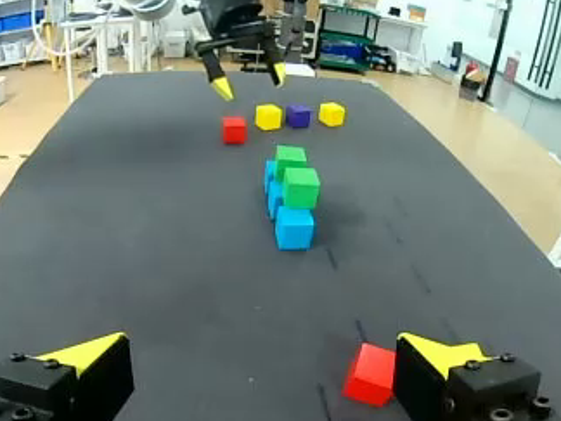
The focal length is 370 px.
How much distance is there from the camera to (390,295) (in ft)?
1.03

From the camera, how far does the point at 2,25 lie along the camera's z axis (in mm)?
2996

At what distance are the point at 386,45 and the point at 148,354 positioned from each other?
16.785 feet

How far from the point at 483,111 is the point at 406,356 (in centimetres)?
441.7

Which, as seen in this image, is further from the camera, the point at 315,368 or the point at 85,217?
the point at 85,217

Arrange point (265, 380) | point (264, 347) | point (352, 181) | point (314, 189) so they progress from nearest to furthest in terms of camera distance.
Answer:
1. point (265, 380)
2. point (264, 347)
3. point (314, 189)
4. point (352, 181)

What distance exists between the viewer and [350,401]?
0.23 meters

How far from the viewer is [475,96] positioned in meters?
4.03

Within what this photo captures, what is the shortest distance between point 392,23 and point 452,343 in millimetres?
5032

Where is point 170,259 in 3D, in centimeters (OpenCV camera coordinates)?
(-9.9, 4.4, 31.9)

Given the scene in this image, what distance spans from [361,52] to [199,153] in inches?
168.65

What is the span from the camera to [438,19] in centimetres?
433.2

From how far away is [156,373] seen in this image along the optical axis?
0.744 feet

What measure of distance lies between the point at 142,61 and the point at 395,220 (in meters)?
3.11

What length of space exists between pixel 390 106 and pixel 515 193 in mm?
2006

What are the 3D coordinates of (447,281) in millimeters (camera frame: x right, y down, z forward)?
(166, 70, 333)

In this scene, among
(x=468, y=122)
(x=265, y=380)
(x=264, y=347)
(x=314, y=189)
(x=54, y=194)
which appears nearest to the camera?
(x=265, y=380)

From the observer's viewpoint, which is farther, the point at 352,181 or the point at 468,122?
the point at 468,122

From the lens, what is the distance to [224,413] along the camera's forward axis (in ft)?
0.69

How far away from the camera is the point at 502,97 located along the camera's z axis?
379.2 centimetres

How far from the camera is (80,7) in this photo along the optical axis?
3.27 meters

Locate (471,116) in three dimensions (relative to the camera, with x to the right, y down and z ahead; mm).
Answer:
(2017, -987, 3401)

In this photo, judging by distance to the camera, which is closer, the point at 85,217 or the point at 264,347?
the point at 264,347
